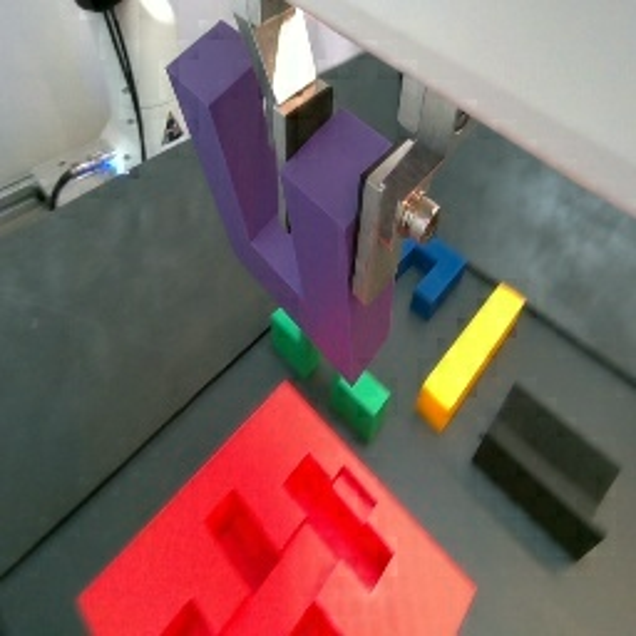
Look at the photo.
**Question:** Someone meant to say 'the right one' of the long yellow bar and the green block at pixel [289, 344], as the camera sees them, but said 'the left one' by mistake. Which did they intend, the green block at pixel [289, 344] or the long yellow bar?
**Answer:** The long yellow bar.

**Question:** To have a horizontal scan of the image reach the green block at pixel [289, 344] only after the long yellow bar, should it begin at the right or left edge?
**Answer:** Right.

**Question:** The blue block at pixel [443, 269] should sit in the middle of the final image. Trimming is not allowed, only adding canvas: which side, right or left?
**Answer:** Right.

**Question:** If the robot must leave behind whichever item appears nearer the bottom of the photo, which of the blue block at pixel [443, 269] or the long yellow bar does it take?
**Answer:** The blue block.

